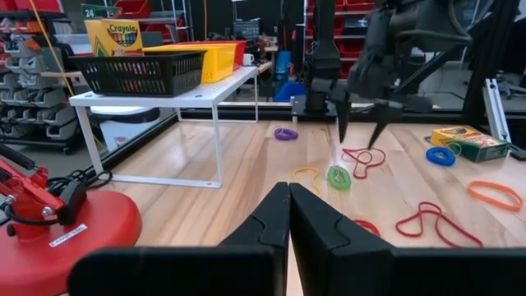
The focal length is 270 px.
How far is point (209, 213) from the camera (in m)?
0.35
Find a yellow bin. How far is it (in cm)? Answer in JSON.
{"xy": [218, 64], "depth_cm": 43.7}
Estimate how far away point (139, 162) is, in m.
0.49
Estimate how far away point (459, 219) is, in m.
0.32
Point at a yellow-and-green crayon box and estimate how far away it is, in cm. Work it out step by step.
Position in the image: (113, 34)
Edge pixels: (89, 38), (140, 36)
Apparent span = √((140 - 89)² + (38 - 36)²) = 51 px
Real span ≈ 7.4 cm
Depth = focal length × real span / apparent span = 270 × 7.4 / 51 = 39.2 cm
